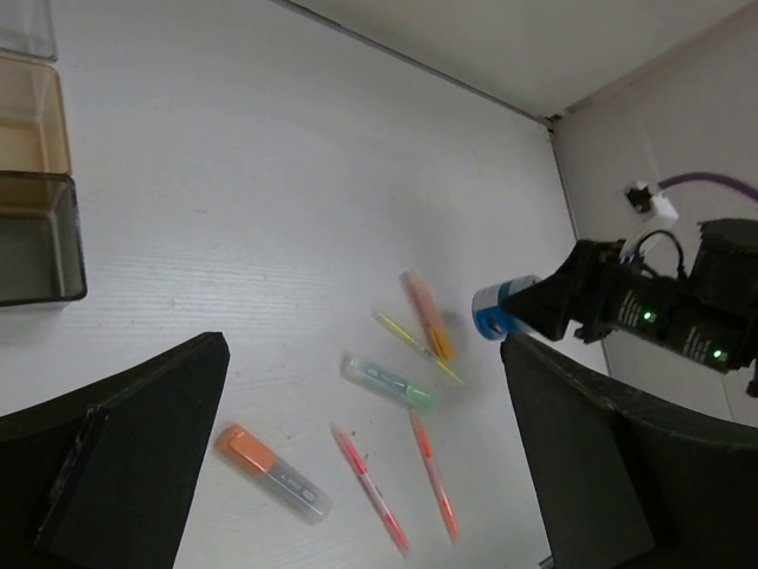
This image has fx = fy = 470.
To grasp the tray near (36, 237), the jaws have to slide left.
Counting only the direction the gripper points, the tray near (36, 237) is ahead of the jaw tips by fifteen centimetres.
